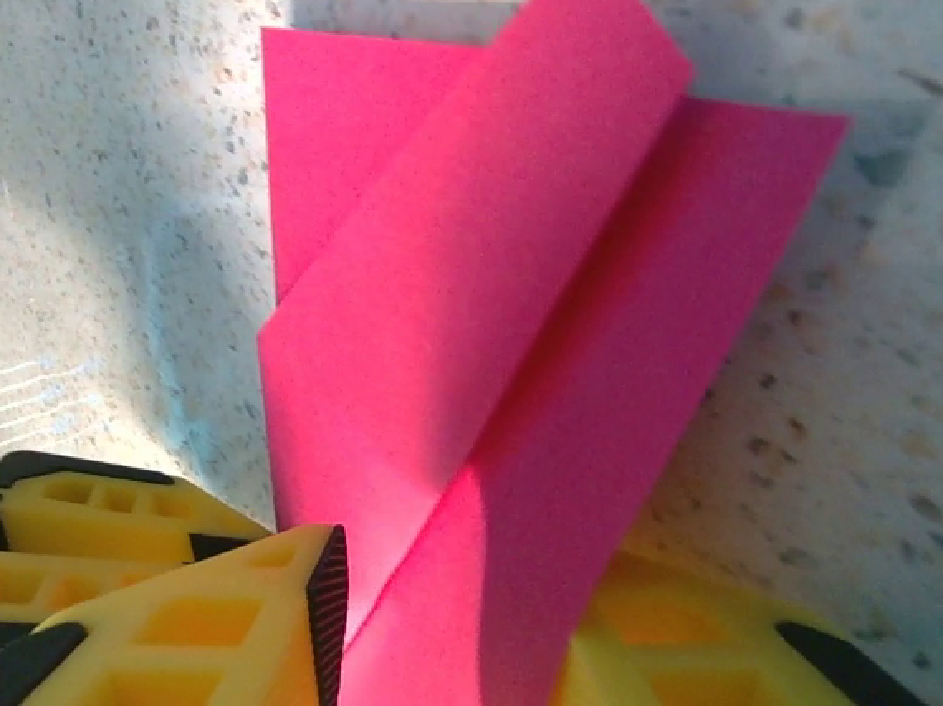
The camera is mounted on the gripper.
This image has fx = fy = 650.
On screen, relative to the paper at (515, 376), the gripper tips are lower.
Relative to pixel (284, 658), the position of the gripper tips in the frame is higher.
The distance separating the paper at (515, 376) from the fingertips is 32 millimeters.
